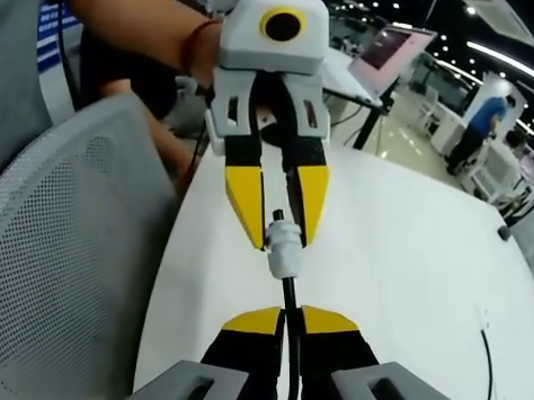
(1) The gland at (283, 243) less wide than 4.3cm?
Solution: yes
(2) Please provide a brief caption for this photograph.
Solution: Two grippers handling a cable fitting
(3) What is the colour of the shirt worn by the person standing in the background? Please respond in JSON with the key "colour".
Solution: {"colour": "blue"}
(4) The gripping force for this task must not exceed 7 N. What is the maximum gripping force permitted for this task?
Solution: 7 N
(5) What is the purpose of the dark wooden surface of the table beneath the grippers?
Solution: The table surface is plain white rather than dark wood.
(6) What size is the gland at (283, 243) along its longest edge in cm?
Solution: 3.3cm
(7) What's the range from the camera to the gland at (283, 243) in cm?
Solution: 12.7cm
